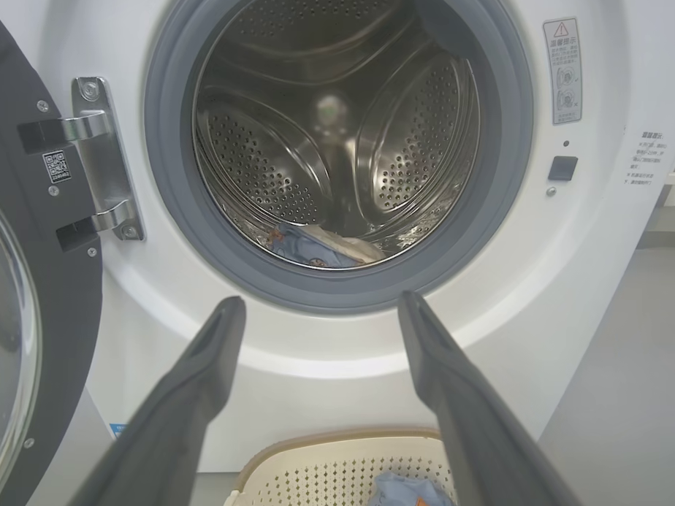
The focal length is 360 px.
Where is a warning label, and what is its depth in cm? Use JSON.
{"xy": [562, 71], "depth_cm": 28.3}
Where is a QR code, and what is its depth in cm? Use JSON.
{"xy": [56, 166], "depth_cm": 24.8}
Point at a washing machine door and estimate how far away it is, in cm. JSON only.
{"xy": [9, 94], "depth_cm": 21.2}
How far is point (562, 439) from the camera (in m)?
0.599
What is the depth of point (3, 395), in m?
0.187
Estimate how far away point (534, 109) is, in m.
0.300
